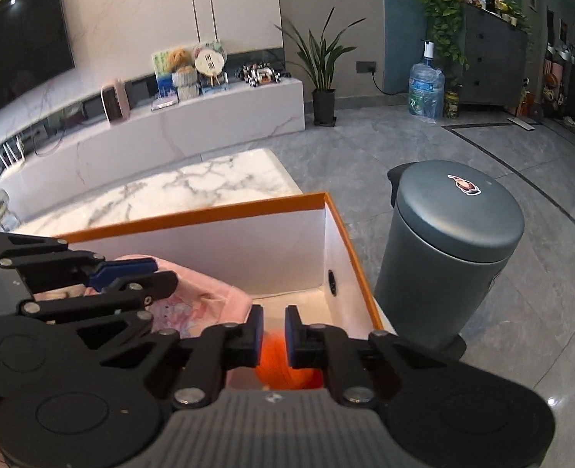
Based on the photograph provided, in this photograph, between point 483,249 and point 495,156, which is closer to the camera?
point 483,249

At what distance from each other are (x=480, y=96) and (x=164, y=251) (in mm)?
2605

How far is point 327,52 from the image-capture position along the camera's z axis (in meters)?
1.376

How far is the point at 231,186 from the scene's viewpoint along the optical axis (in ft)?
1.475

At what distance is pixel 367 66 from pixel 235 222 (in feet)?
6.659

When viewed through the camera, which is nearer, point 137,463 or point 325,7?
point 137,463

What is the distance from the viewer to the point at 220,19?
125.8cm

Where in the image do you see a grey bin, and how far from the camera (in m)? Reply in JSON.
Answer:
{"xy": [458, 250], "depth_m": 0.364}

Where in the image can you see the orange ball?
(280, 364)

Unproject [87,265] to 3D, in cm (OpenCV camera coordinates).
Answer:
(-11.3, 1.7, 13.5)

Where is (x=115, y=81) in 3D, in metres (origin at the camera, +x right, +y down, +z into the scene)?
(-0.841, -0.764, 1.101)

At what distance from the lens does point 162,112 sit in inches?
49.63

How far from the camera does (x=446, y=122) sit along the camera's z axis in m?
1.733

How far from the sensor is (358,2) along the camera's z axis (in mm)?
1412

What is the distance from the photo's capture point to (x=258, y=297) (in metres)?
0.280

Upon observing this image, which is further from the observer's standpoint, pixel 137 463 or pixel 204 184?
pixel 204 184

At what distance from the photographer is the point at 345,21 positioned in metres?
1.485

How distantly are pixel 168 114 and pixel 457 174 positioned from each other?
1.320 metres

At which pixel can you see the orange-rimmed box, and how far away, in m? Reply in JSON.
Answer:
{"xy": [219, 213], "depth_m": 0.211}

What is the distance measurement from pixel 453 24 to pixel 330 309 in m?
2.263

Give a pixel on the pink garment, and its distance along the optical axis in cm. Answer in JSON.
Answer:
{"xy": [207, 306], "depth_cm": 18.3}
